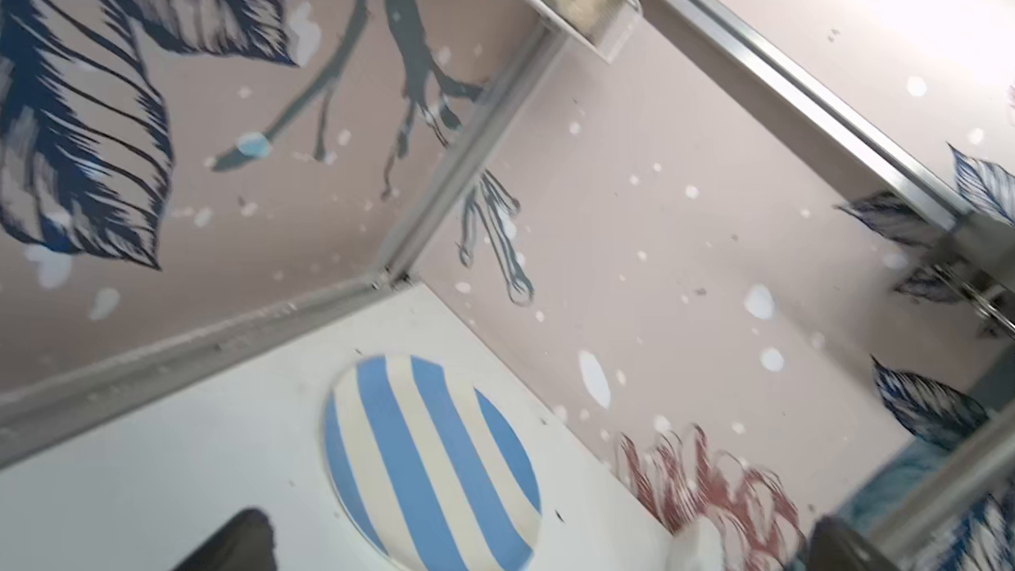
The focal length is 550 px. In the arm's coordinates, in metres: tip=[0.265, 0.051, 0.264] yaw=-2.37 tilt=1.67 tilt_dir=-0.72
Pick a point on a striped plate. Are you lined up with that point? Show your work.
Striped plate: at (427, 458)
Spot straight below the gripper: below the image
Error right in the image ≈ 0.061 m
Error up in the image ≈ 0.277 m
Image right, in the arm's axes = (cos(yaw), sin(yaw)) = (cos(-2.37), sin(-2.37)) = (-0.717, -0.697)
Image up, in the arm's axes = (-sin(yaw), cos(yaw)) = (0.697, -0.717)
Move = error right × image right + error up × image up = 0.061 × (-0.717, -0.697) + 0.277 × (0.697, -0.717) = (0.149, -0.241) m
New position = tip + move = (0.265, 0.051) + (0.149, -0.241) = (0.414, -0.190) m
Distance to move = √(0.149² + (-0.241)²) = 0.283 m
Lined up (within 0.02 m)? 0.283 ≥ 0.02, so no
